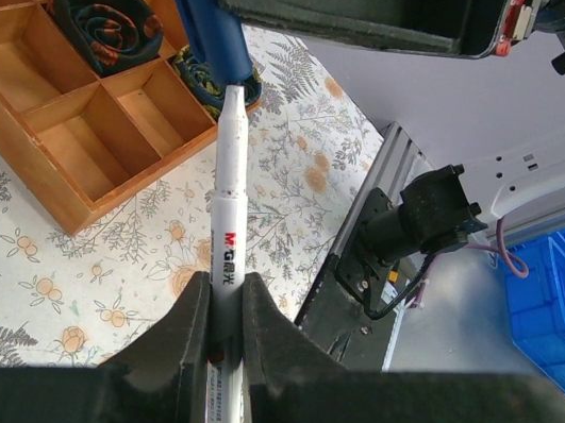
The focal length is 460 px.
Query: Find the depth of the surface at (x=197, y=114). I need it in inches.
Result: Roughly 17.7 in.
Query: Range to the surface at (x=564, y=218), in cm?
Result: Roughly 79.2 cm.
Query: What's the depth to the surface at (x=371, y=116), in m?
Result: Roughly 0.864 m.
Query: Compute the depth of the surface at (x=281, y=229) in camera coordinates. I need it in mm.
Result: Roughly 523 mm.
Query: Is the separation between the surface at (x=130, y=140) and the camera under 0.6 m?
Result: Yes.
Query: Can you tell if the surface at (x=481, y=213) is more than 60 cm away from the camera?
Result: No.
